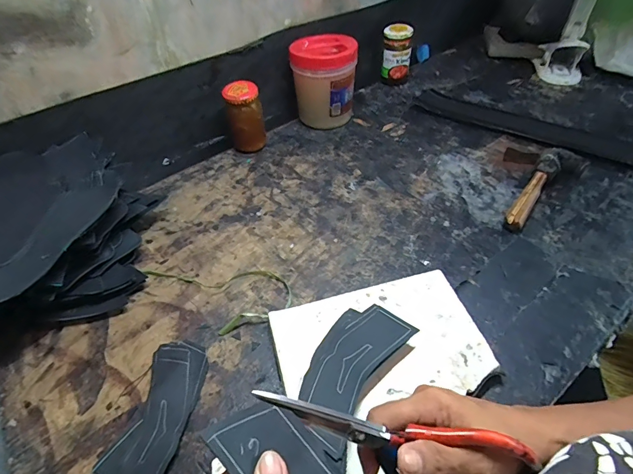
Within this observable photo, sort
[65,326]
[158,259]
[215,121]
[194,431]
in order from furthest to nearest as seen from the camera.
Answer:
[215,121] > [158,259] > [65,326] > [194,431]

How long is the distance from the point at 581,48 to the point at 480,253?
1.892 feet

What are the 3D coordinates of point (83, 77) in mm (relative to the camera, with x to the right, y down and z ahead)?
(-340, -233, 542)

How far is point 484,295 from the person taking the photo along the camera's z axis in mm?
463

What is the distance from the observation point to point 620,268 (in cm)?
48.2

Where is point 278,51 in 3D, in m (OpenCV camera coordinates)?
(-0.071, -0.347, 0.695)

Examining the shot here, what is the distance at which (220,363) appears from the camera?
1.389 feet

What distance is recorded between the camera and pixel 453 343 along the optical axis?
0.402 metres

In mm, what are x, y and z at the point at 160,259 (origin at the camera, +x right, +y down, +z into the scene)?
(-223, 32, 532)

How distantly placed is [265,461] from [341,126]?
0.632 metres

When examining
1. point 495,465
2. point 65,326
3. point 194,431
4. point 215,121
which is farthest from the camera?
point 215,121

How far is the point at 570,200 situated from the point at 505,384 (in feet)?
1.104

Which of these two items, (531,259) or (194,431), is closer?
(194,431)

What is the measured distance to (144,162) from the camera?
65.9 centimetres

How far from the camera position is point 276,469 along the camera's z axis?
0.208 m

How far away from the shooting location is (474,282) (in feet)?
1.566

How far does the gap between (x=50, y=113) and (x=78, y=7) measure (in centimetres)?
15.2

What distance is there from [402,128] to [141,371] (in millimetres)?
593

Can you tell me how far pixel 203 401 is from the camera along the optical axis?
0.396m

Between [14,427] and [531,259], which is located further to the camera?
[531,259]

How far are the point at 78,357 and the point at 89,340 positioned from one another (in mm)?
22

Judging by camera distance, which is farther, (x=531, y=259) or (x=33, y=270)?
(x=531, y=259)

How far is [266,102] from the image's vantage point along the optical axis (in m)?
0.741
